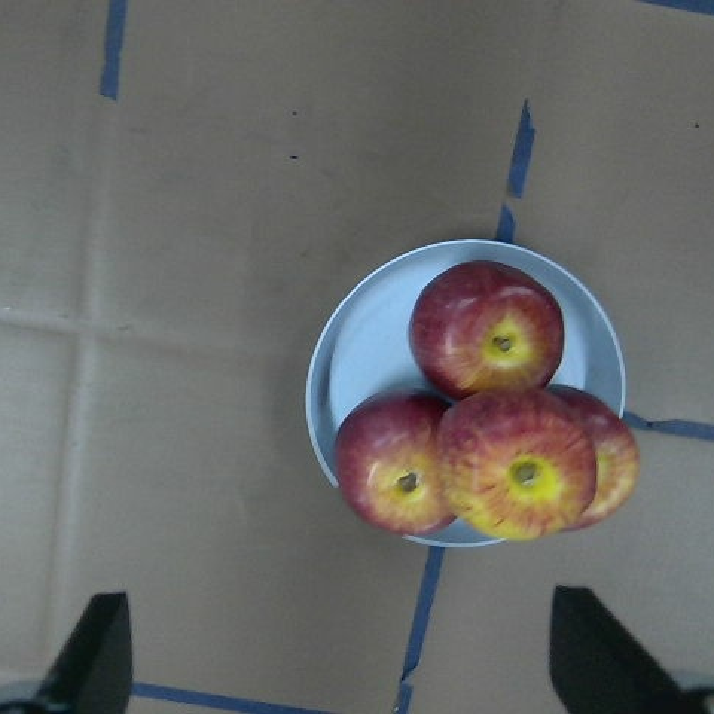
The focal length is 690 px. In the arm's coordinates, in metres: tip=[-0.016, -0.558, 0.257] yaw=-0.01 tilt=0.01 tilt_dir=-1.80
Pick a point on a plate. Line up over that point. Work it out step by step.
Plate: pixel (363, 357)
Going straight down, the gripper lands at: (310, 407)
Gap right in the picture: about 0.032 m
Gap up in the picture: about 0.028 m
Picture right, in the arm's axes = (cos(yaw), sin(yaw)) = (cos(-0.01), sin(-0.01)) = (1.000, -0.010)
Picture up, in the arm's axes = (-sin(yaw), cos(yaw)) = (0.010, 1.000)
Move = gap right * picture right + gap up * picture up = 0.032 * (1.000, -0.010) + 0.028 * (0.010, 1.000) = (0.032, 0.028) m
Goal = tip + move = (-0.016, -0.558) + (0.032, 0.028) = (0.016, -0.530) m
Length of the move = sqrt(0.032^2 + 0.028^2) = 0.043 m
Lined up before moving (within 0.02 m)? 0.043 >= 0.02, so no
